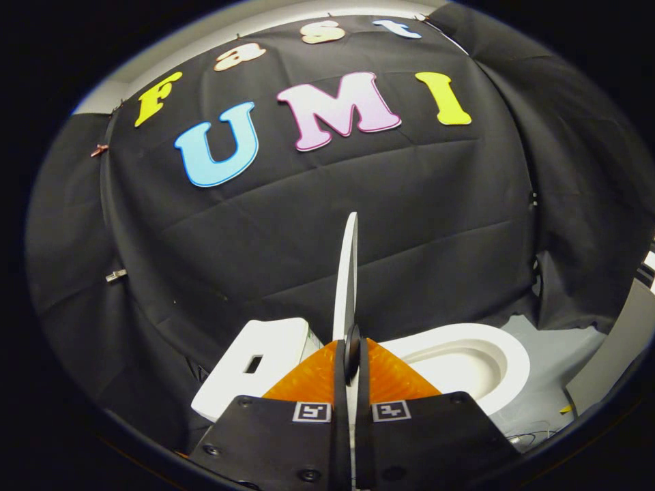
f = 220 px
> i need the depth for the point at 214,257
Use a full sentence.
Seen from the camera, the point at 214,257 lies at a depth of 28.7 in.
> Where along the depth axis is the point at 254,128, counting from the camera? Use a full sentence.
The camera depth at the point at 254,128 is 24.9 in.
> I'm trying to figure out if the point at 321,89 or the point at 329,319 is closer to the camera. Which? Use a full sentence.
Of the point at 321,89 and the point at 329,319, nearest the camera position is the point at 321,89.
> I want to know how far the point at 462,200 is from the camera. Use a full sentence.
The point at 462,200 sits 27.1 in from the camera.
